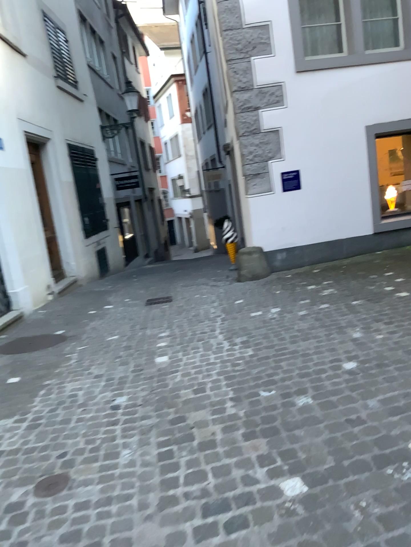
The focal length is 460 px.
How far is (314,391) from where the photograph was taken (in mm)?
2652

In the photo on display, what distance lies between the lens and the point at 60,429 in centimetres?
272

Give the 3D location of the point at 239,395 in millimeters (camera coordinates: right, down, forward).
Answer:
(216, 785, 2795)

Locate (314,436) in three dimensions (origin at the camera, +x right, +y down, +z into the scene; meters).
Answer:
(0.53, 0.81, 2.19)

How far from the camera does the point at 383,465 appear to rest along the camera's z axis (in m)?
1.88

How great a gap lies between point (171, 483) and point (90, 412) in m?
1.03

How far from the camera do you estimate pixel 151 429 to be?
256 cm

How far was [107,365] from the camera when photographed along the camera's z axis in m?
3.79

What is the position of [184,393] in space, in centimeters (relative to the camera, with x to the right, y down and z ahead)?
(-13, 82, 298)

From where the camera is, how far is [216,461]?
7.02ft

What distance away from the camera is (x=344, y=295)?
4.63 meters

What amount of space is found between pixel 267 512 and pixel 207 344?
2214mm

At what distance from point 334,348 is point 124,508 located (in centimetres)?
188

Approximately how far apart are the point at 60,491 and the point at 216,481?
732 mm

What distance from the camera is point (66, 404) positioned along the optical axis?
10.1 ft

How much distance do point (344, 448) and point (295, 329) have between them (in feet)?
6.05

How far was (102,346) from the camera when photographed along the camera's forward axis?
4.37 m
